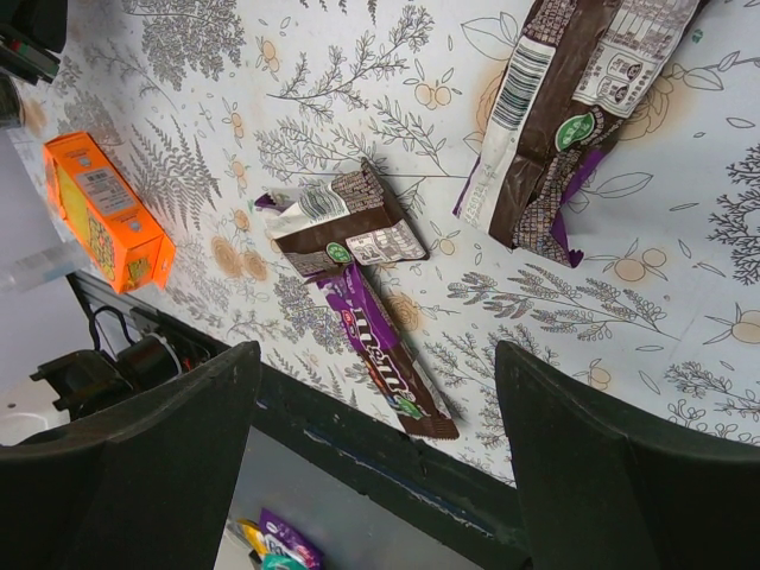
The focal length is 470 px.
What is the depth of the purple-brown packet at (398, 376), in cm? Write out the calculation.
Real span ≈ 12.8 cm
Endpoints: (335, 276), (438, 438)
Span in the image = √((438 - 335)² + (438 - 276)²) = 192 px
Depth = focal length · real span / span in the image = 470 · 12.8 / 192 = 31.3 cm
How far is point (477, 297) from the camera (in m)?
0.25
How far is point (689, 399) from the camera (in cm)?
20.4
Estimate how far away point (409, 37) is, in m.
0.21
